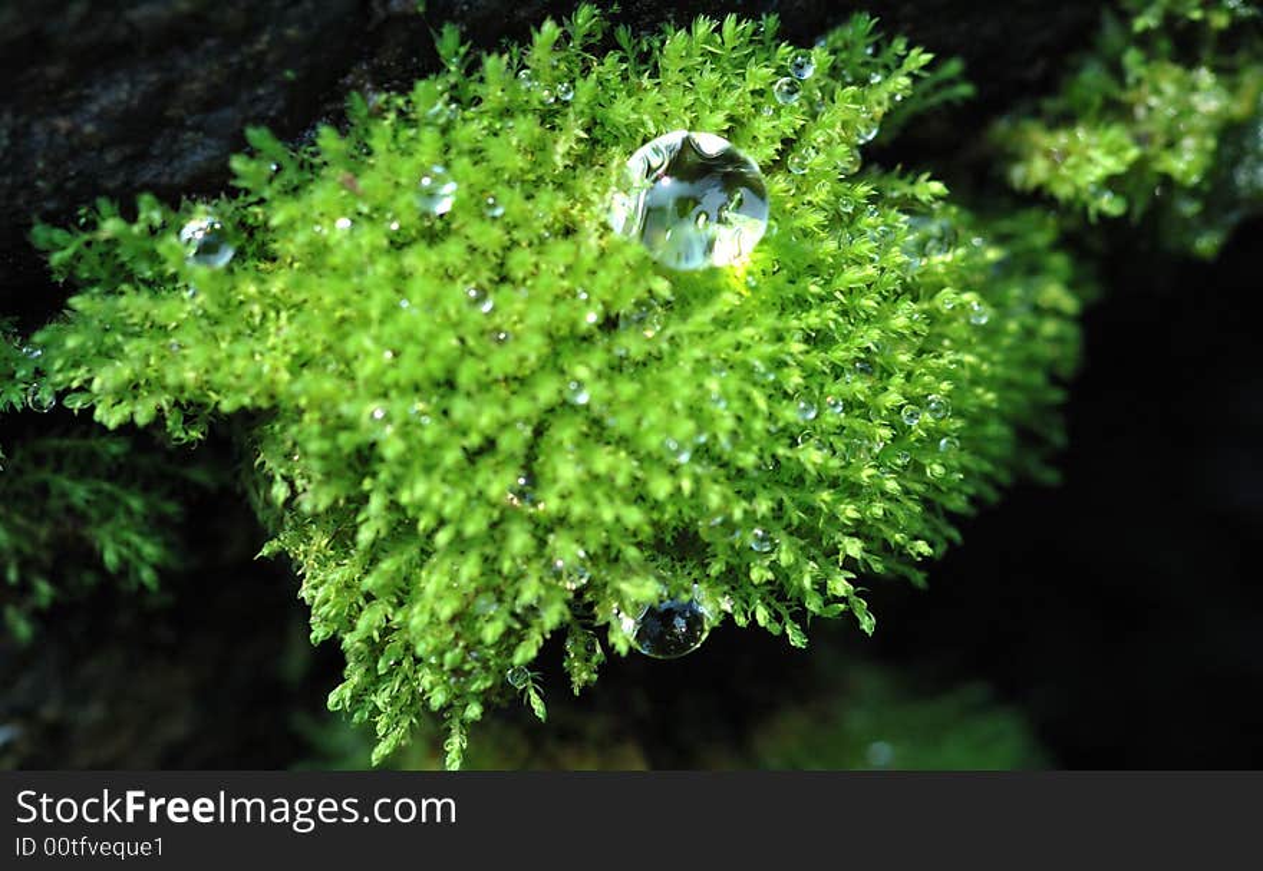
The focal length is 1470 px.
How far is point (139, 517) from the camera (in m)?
0.057
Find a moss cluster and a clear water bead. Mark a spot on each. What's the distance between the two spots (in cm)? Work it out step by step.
Moss cluster: pixel (580, 359), depth ≈ 4.7 cm
Clear water bead: pixel (692, 201), depth ≈ 4.7 cm
Offset in the image plane ≈ 0.6 cm
Depth offset = 4.7 - 4.7 = 0.0 cm
Straight-line distance = √(offset in the image plane² + depth offset²) = √(0.6² + 0.0²) = 0.6 cm
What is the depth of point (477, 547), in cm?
4.7
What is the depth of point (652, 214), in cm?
4.7
